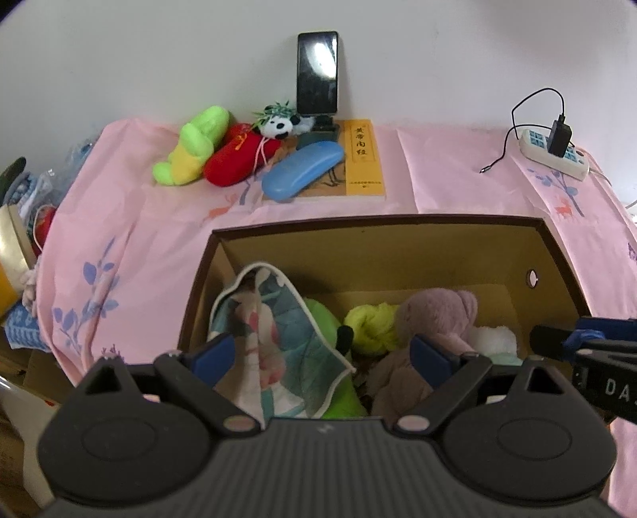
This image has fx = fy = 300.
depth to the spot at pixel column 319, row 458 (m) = 0.049
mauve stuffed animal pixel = column 433, row 318
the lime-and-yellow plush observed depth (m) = 0.422
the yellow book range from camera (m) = 0.469
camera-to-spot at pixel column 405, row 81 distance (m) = 0.480
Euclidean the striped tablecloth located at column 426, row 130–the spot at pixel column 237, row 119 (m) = no striped tablecloth in view
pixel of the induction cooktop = not in view
